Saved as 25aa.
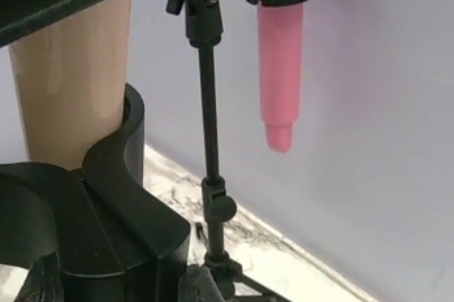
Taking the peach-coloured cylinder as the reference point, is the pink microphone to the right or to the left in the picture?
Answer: right
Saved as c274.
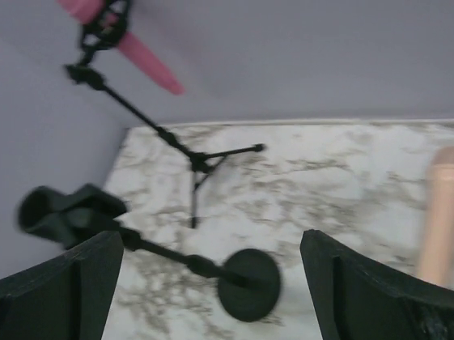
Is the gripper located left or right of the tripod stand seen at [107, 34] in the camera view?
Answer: right
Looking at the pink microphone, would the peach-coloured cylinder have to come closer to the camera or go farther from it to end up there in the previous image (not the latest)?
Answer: farther
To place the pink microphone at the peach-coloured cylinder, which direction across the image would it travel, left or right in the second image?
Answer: right
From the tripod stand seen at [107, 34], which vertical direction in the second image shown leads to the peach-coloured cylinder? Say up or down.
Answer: down
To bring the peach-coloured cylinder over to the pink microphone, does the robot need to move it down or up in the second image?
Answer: up
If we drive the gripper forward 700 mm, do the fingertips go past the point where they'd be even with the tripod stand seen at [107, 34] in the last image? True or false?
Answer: True
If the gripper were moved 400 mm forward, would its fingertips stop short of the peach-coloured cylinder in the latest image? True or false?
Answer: False
